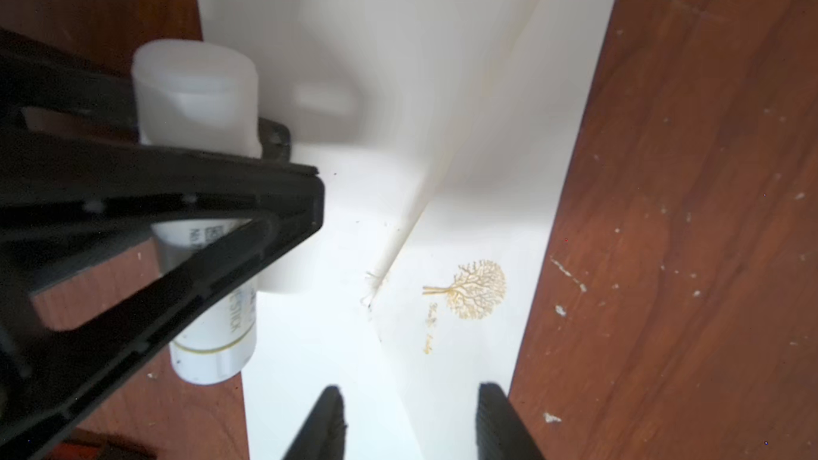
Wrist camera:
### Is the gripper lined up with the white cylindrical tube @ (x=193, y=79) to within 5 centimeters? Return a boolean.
False

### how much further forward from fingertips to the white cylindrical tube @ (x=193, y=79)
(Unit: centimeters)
1.7

